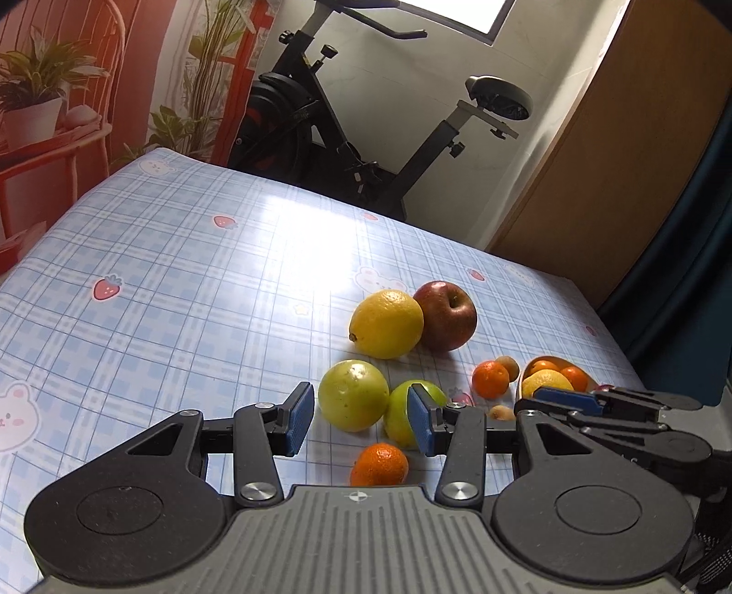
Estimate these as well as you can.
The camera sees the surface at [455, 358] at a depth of 32 centimetres.
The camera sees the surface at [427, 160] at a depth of 94 centimetres.
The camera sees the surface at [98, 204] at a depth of 28 centimetres.
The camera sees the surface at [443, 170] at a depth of 118 centimetres.
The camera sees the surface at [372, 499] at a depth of 6 centimetres.
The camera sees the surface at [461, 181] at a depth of 118 centimetres.
